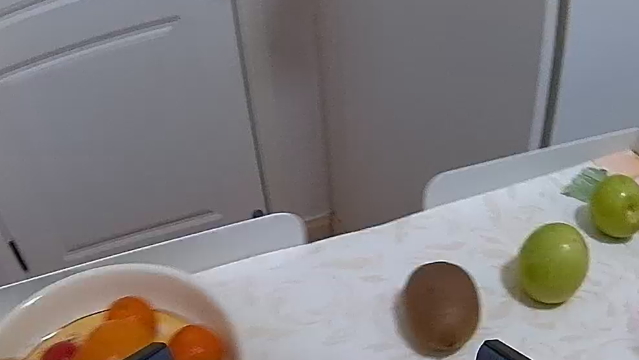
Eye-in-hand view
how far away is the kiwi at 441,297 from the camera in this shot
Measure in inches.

11.4

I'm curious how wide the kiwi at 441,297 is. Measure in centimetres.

4.7

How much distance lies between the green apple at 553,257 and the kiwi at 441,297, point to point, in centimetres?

8.2

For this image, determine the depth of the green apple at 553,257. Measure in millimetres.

294

